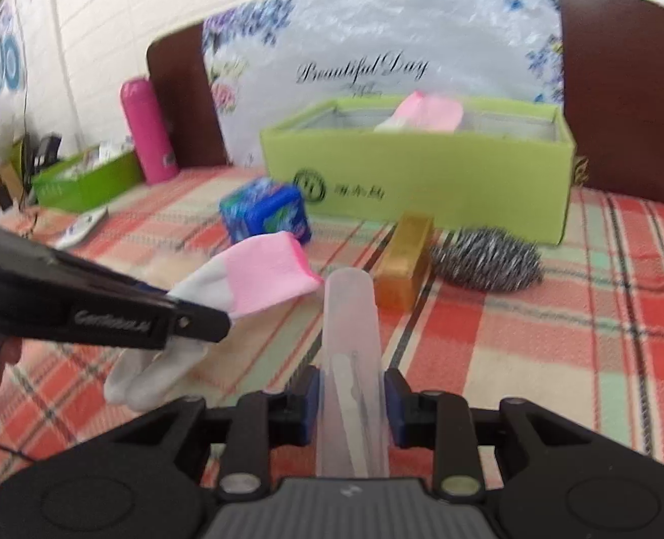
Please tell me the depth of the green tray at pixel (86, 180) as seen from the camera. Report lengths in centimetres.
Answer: 52.5
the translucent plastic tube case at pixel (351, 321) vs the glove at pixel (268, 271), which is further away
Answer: glove
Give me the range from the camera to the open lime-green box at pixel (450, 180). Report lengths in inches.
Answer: 11.2
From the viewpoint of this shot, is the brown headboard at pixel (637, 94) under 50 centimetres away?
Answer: Yep.
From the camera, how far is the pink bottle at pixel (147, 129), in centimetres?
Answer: 55.8
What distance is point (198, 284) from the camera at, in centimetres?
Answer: 20.8
